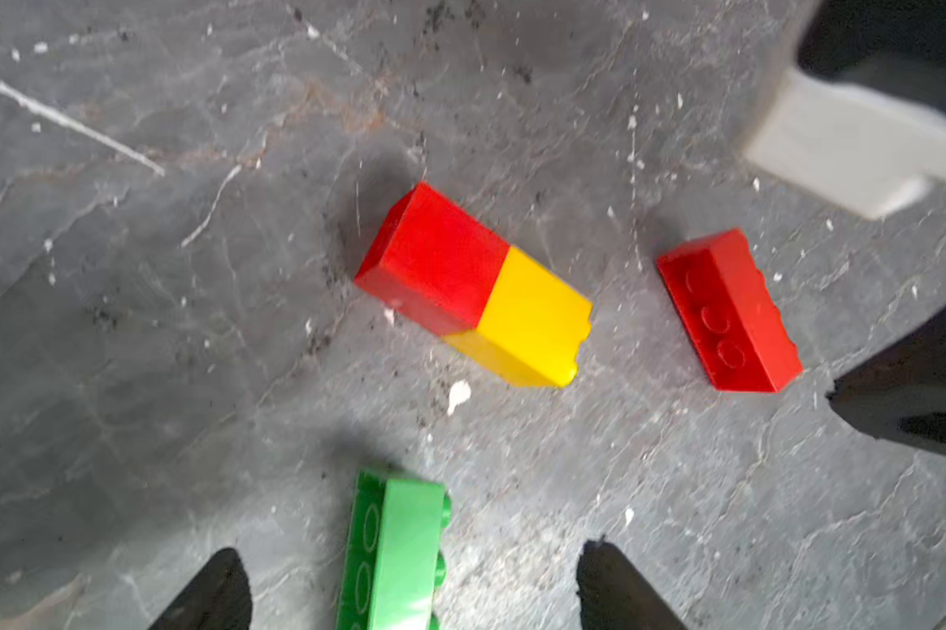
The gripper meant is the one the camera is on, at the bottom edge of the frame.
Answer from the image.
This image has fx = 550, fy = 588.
fingers to the long green lego brick seen at (388, 627) how far
(in cm) Number only.
7
How far are the fingers' ends from the wider red studded brick seen at (713, 278)? (in cm) Number only.
20
